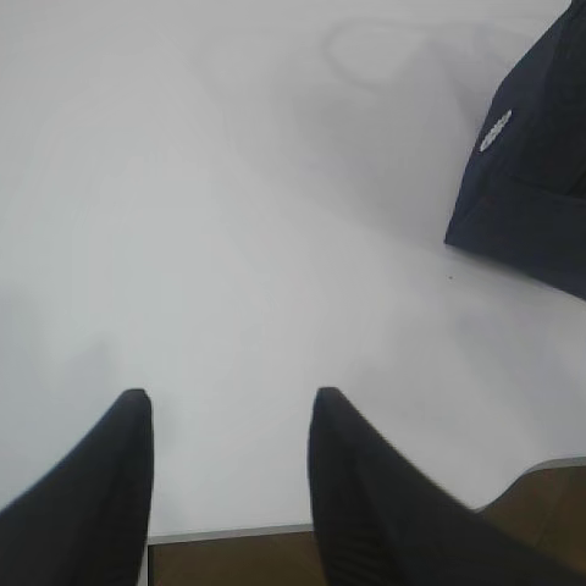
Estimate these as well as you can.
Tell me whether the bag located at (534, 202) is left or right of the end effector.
right
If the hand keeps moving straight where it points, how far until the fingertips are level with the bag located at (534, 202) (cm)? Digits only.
28.0
